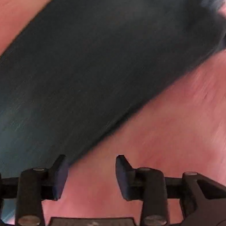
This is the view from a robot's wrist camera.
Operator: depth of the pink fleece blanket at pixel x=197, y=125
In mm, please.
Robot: 226 mm.
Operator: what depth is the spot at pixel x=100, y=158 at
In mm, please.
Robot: 234 mm.
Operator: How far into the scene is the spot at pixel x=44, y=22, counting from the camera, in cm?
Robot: 27.1 cm.
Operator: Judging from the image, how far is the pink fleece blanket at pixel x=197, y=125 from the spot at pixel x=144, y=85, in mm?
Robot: 74 mm.
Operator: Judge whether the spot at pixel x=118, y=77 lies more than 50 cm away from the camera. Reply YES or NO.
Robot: NO.
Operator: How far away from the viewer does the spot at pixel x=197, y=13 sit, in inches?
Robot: 9.3 in.
